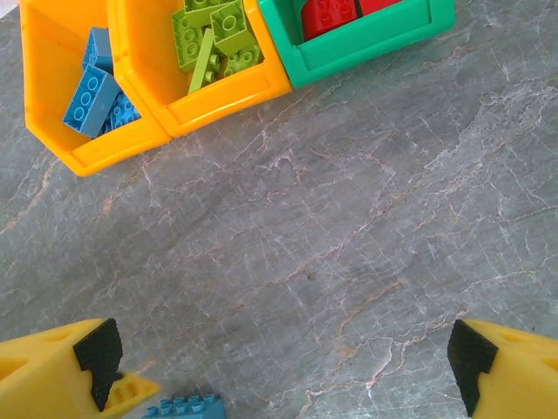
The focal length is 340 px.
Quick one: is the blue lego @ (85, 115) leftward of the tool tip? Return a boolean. True
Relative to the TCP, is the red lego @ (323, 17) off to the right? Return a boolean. True
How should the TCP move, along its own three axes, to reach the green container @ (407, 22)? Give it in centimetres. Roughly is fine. The TCP reaches the green container @ (407, 22) after a tool-frame translation of 8 centimetres to the right, 8 centimetres up and 19 centimetres forward.
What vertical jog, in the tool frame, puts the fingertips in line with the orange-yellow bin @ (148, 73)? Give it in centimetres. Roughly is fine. The up/down move of the end effector in its own frame that lines it up with the orange-yellow bin @ (148, 73) is 5 centimetres up.
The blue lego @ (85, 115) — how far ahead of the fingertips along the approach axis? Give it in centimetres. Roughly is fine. Still 26 centimetres.
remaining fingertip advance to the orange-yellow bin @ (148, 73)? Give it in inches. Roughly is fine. 9 inches ahead.
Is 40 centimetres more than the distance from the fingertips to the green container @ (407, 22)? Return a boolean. True
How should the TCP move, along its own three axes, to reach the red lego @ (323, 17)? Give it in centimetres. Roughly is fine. The TCP reaches the red lego @ (323, 17) after a tool-frame translation of 3 centimetres to the right, 9 centimetres up and 24 centimetres forward.
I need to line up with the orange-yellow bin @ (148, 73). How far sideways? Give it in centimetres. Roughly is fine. For the orange-yellow bin @ (148, 73): 11 centimetres to the left.
